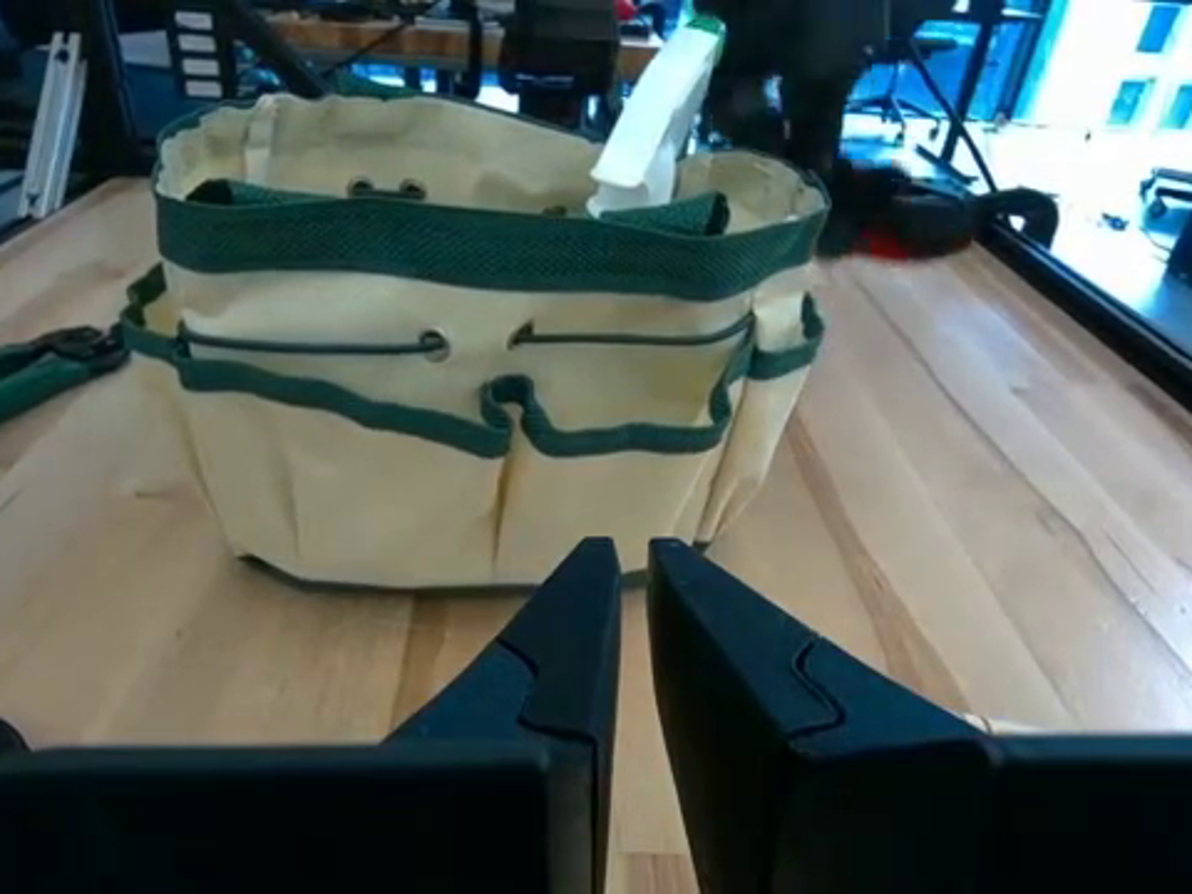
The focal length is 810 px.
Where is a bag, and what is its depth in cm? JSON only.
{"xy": [475, 373], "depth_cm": 21.2}
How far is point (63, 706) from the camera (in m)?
0.24
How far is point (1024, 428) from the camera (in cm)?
41.6
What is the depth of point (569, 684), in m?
0.07
